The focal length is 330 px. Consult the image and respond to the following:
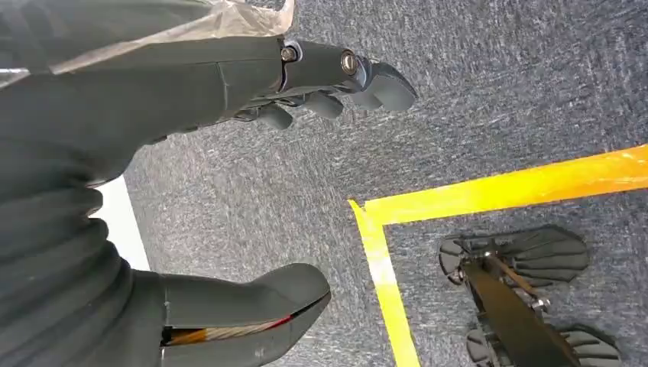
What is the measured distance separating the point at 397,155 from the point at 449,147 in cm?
10.9

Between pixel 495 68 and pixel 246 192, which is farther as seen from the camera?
pixel 246 192

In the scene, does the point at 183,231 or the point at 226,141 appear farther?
the point at 183,231

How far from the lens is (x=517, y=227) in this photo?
1.933 feet

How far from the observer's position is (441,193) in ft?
2.163

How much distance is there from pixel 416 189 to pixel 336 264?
30.9cm

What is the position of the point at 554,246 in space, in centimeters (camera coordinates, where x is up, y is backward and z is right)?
(-9.6, -54.7, 37.3)

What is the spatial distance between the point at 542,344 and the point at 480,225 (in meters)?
0.342

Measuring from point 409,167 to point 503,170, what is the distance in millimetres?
178

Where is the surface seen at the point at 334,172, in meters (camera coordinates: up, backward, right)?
(0.041, -0.801, 0.005)

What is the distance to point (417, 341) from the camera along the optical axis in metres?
0.773

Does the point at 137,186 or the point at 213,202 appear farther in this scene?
the point at 137,186

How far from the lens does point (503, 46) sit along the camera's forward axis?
0.544 m

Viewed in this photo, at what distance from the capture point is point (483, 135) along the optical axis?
1.940 ft

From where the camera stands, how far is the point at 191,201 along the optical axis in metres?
1.206

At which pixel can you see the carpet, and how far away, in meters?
(497, 92), 0.565 meters

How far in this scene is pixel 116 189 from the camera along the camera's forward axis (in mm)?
1460

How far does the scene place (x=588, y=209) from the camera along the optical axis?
20.62 inches
